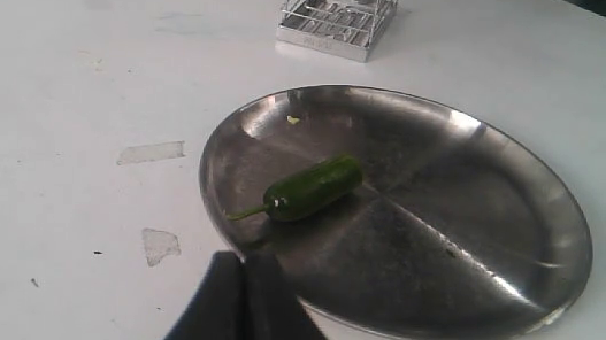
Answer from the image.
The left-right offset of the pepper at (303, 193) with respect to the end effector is 4.0 centimetres right.
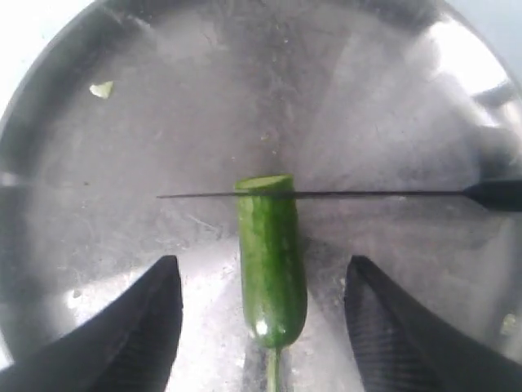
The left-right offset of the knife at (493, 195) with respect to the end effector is 10.5 centimetres right.
